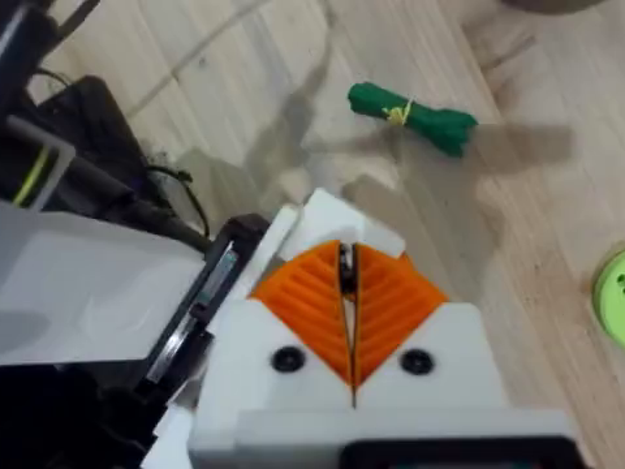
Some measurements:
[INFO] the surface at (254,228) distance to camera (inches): 9.1
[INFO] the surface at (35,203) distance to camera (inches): 5.9
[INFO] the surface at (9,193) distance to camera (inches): 5.6
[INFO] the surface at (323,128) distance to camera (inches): 15.6
